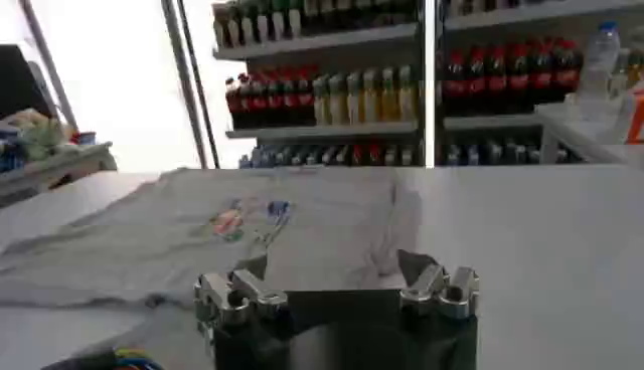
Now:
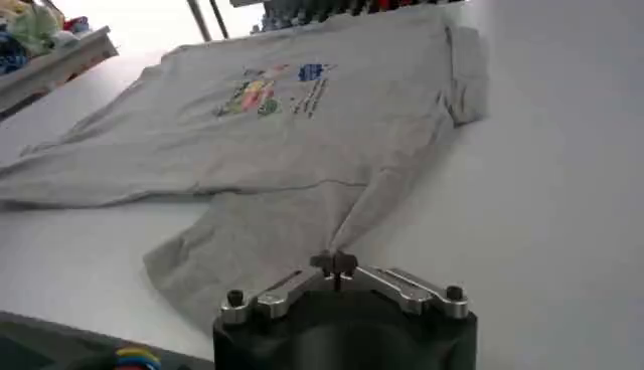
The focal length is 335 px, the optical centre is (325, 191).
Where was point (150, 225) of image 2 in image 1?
[74, 350]
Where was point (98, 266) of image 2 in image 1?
out of view
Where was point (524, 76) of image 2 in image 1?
[443, 238]
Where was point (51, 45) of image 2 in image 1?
[52, 153]
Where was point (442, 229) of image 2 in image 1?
out of view
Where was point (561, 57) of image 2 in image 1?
[474, 225]
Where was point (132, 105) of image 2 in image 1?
[104, 220]
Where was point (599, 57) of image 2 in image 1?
[501, 229]
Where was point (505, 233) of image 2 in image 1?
out of view
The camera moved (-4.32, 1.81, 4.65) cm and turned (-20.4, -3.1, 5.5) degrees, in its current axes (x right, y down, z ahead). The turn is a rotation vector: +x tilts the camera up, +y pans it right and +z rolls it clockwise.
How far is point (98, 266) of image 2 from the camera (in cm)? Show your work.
Match in image 1: out of view, so can't triangulate
Depth: about 28.3 cm
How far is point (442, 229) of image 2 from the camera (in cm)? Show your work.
Match in image 1: out of view, so can't triangulate
Depth: about 23.0 cm
